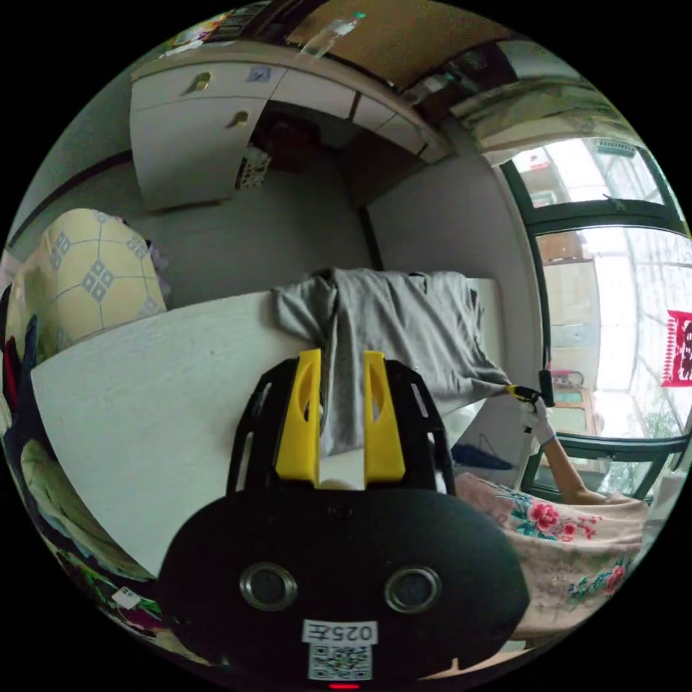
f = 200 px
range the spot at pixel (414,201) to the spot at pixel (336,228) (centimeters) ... 62.1
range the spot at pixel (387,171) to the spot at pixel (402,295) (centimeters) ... 151.4
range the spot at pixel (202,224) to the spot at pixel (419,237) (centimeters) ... 140.9
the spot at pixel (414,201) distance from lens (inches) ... 46.0
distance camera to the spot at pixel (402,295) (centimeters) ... 34.4
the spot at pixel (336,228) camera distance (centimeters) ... 141.5
